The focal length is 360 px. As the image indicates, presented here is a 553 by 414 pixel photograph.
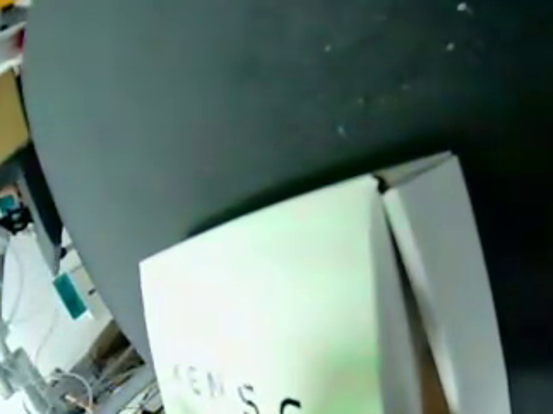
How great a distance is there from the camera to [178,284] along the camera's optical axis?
172 mm

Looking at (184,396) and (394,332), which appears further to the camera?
(184,396)

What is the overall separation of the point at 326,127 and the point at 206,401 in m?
0.131

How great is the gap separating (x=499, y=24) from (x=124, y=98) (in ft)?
0.779

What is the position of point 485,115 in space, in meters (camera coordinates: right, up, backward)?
(0.055, 0.029, -0.087)

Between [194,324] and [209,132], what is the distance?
0.310 feet

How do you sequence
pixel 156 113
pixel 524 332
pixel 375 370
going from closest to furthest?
pixel 375 370 → pixel 524 332 → pixel 156 113

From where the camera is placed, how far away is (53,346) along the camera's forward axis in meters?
2.540

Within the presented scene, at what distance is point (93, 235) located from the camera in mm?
483

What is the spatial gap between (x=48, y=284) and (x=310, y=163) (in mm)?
3212

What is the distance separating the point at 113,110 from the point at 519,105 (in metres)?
0.272

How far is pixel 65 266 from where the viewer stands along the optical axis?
2.516 meters

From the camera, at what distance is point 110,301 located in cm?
60.7

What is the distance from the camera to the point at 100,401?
1514mm

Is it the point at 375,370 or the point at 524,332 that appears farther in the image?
the point at 524,332

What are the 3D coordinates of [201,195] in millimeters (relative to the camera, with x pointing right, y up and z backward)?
(-45, 8, -211)

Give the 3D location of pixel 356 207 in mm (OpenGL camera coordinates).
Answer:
(19, 0, -84)

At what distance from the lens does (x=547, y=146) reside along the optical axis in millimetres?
76

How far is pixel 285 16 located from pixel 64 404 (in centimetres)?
190.8

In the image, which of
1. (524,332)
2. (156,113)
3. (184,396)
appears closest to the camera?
(524,332)

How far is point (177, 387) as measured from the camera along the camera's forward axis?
0.600 feet

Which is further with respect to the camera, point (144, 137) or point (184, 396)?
point (144, 137)

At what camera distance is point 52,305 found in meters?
2.596
